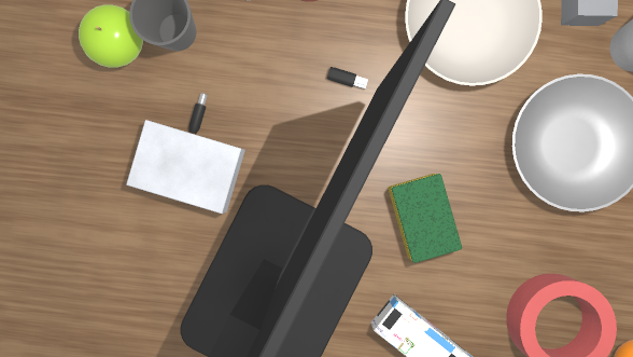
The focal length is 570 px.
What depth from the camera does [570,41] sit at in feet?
2.279

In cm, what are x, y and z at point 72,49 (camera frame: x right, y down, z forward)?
(-29.7, -15.7, 69.5)

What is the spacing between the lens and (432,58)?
676mm

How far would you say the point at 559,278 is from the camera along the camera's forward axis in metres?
0.663

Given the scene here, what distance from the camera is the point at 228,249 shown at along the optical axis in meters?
0.688

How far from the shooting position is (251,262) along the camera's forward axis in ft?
2.256

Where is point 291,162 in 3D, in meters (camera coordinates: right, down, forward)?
(-0.031, -0.020, 0.696)

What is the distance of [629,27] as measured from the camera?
25.40 inches

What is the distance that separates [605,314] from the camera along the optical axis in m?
0.650

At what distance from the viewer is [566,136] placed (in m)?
0.692

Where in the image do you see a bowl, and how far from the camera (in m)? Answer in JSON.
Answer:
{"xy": [580, 142], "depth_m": 0.692}
